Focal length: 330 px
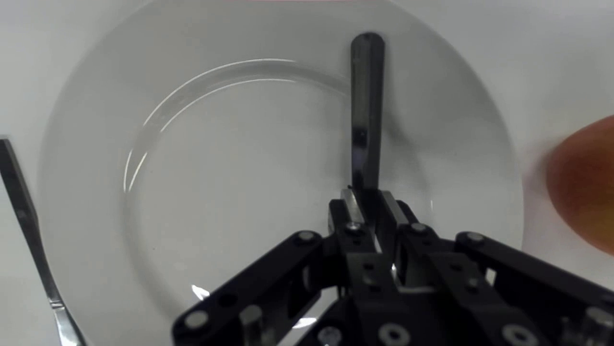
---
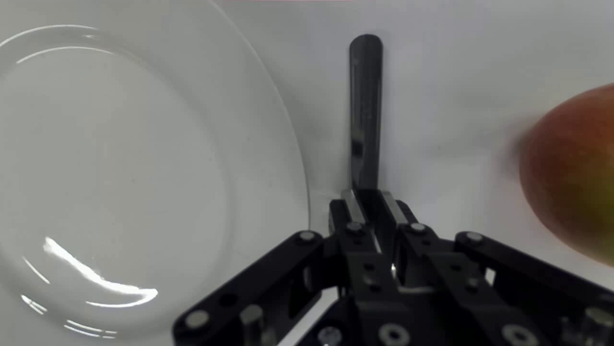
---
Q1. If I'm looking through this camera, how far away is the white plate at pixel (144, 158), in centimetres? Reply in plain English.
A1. In camera coordinates, the white plate at pixel (144, 158) has a depth of 18.4 cm.

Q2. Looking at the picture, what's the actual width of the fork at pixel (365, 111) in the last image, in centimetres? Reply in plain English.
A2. The estimated width of the fork at pixel (365, 111) in the last image is 1.6 cm.

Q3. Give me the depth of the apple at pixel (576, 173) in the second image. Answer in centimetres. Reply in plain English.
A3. From the lens, the apple at pixel (576, 173) in the second image is about 10.9 cm away.

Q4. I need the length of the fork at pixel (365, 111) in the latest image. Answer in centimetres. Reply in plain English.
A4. The length of the fork at pixel (365, 111) in the latest image is about 7.6 cm.

